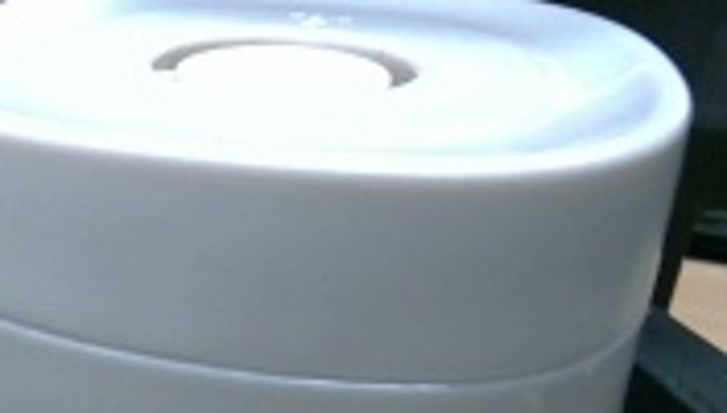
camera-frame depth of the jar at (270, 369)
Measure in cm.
roughly 6.3 centimeters
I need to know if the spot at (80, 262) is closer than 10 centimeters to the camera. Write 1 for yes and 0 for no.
1
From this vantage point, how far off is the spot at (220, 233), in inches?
roughly 2.4 inches
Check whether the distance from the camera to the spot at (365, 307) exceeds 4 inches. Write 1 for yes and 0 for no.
0
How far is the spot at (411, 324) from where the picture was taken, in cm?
roughly 6.4 centimeters
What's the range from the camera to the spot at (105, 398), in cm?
roughly 6.5 centimeters
